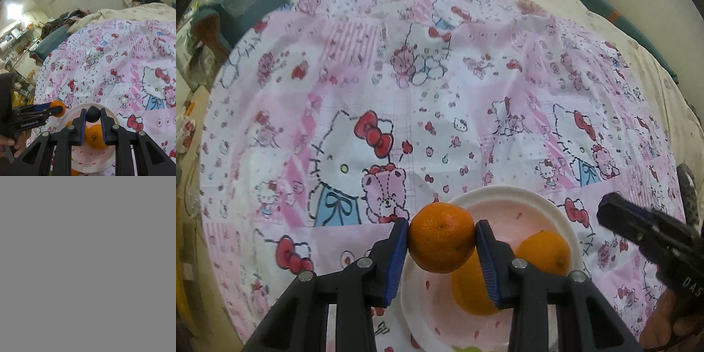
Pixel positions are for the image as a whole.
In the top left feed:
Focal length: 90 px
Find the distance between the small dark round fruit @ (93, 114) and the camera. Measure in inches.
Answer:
Roughly 4.2 inches.
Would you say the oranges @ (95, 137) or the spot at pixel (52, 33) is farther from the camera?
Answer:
The spot at pixel (52, 33) is farther.
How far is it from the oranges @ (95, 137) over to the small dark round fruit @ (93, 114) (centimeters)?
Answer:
8.1 centimeters
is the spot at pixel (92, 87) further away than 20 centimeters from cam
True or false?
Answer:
True.
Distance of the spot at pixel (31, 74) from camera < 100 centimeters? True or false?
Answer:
False.
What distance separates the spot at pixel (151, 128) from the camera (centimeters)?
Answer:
Around 13.0 centimeters.
